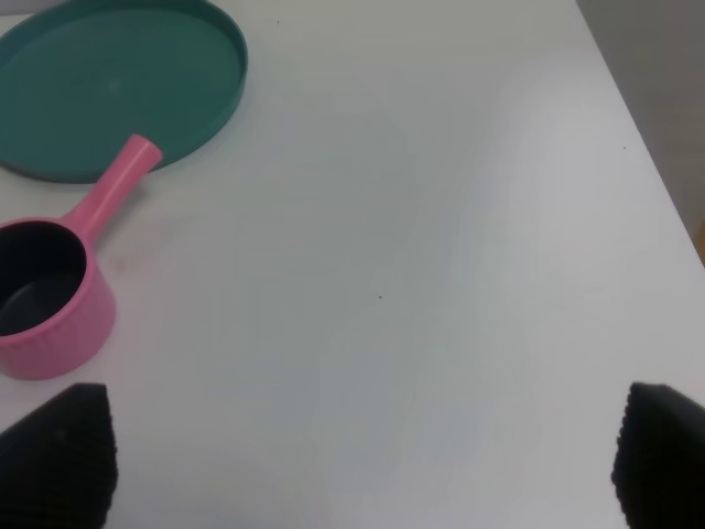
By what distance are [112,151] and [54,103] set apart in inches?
3.26

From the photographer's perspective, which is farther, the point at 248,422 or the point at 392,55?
the point at 392,55

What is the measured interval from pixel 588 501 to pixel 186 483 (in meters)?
0.203

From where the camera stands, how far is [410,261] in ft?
1.400

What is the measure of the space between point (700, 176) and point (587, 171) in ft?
2.107

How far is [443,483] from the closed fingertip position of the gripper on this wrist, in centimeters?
23.8

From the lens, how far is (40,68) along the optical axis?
56.1 cm

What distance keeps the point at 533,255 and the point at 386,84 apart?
7.86 inches

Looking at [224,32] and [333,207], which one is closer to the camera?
[333,207]

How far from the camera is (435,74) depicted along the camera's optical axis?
0.541 metres

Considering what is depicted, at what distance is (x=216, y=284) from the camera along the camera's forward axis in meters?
0.424

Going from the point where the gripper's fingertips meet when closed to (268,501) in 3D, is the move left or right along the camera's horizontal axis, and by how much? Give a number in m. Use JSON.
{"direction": "left", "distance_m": 0.046}

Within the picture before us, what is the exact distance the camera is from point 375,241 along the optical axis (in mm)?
438

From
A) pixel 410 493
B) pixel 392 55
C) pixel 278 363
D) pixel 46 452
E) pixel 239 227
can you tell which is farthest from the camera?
pixel 392 55

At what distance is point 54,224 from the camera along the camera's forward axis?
37.8cm

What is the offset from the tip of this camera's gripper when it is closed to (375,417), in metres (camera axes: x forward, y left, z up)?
(0.244, -0.009, -0.051)

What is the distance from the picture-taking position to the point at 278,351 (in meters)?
0.392

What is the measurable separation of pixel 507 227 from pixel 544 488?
0.566 feet

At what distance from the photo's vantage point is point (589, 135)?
48.8cm

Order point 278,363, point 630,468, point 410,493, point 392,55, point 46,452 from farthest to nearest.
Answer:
1. point 392,55
2. point 278,363
3. point 410,493
4. point 630,468
5. point 46,452

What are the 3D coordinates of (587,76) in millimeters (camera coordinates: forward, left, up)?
(528, -187, 151)

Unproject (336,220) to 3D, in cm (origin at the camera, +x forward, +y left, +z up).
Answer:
(45.1, 0.9, 3.3)

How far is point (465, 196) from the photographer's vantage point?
45.8 centimetres

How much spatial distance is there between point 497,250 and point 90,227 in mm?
253

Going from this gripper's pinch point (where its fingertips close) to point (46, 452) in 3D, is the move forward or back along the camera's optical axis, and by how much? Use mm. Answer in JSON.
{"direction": "back", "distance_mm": 25}

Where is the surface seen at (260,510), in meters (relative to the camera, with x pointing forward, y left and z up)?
(0.337, 0.045, -0.122)
